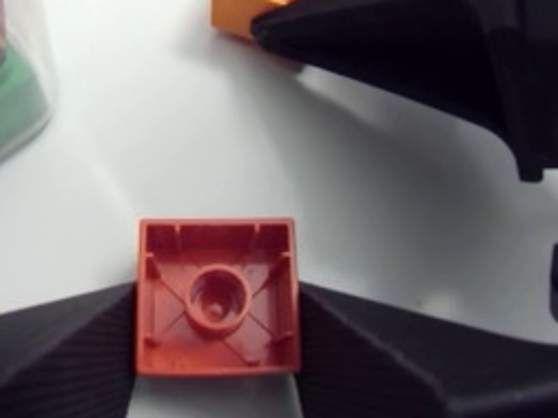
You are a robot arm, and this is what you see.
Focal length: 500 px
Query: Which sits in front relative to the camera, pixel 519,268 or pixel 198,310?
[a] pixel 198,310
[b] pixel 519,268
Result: a
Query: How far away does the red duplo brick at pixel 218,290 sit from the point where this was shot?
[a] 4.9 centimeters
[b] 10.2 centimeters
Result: b
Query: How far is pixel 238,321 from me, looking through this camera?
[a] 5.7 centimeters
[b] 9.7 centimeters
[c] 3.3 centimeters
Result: b
